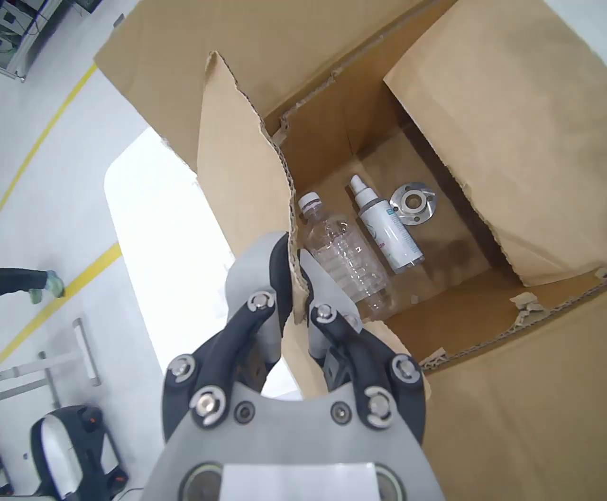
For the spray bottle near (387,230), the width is 39mm.
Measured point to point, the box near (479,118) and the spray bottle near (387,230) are 138mm apart.
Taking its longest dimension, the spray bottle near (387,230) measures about 144mm.
